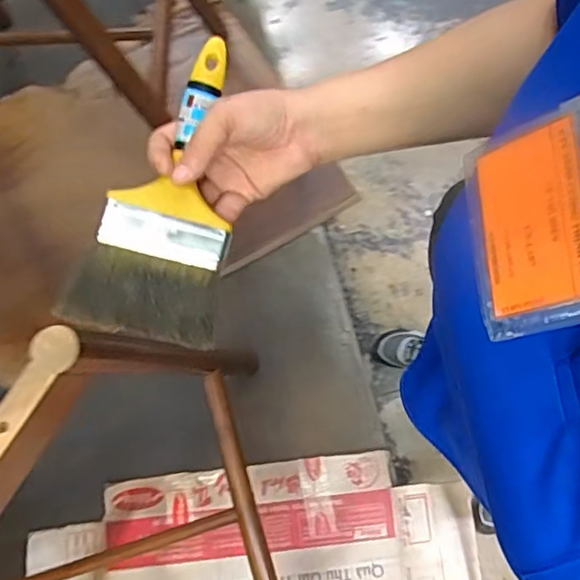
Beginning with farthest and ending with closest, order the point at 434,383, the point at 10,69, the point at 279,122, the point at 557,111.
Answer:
the point at 10,69, the point at 434,383, the point at 279,122, the point at 557,111

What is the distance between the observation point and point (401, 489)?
0.984 m

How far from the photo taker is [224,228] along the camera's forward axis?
1.546ft

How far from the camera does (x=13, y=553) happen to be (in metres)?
1.030

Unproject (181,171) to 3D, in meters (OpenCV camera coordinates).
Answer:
(-0.079, -0.088, 0.454)

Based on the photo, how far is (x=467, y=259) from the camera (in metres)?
0.294

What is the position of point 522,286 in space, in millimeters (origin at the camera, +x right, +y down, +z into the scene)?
(109, -2, 261)

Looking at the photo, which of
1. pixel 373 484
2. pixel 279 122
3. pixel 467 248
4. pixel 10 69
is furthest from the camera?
pixel 10 69

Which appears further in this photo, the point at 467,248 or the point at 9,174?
the point at 9,174

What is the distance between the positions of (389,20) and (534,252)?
5.242 ft

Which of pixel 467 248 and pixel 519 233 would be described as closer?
pixel 519 233

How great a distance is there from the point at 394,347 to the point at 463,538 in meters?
0.546

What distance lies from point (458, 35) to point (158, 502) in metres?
0.896

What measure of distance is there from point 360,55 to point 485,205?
1532 mm

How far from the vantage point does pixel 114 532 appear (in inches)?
40.79

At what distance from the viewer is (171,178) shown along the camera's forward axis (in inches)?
18.05

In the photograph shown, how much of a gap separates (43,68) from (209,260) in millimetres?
948

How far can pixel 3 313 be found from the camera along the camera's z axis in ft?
3.751

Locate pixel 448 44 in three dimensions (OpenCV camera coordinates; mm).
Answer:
(123, -189, 441)

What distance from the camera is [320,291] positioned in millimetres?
1085

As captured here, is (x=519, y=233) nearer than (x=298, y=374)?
Yes

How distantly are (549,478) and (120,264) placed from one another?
1.085ft

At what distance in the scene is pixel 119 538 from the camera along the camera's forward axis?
1.032m
